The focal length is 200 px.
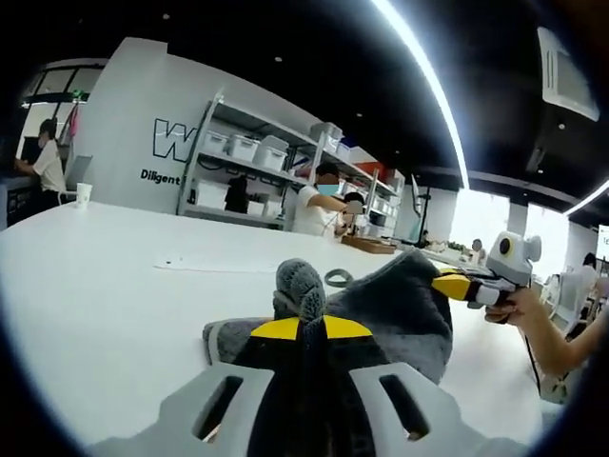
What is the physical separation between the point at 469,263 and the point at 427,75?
2748mm

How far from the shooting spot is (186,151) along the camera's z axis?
203.5 cm

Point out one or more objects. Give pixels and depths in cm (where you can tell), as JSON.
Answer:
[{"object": "grey towel", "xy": [399, 309], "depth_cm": 19.3}, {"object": "small ring", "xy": [338, 278]}, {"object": "paper cup", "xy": [83, 194]}, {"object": "white table", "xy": [105, 295]}]

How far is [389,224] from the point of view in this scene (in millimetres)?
4864

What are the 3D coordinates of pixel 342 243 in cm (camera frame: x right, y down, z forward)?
(21.9, 9.5, 128.5)

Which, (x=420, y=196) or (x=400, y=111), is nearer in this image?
(x=420, y=196)

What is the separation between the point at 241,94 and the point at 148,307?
2.976 metres

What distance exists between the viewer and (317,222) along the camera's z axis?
151.9 centimetres

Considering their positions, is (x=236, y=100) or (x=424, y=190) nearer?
(x=236, y=100)

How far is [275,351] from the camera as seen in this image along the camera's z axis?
71 millimetres

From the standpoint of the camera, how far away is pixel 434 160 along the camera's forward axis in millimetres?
3937

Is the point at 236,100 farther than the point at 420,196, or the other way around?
the point at 236,100

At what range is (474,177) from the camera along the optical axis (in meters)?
3.987

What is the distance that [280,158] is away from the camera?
2.243 m

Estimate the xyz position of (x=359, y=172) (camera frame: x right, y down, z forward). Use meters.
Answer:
(0.907, -0.985, 3.402)

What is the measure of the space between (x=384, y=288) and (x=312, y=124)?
140.26 inches

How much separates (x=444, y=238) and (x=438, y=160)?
90.56 inches

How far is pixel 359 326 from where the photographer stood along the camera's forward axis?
9.4 cm
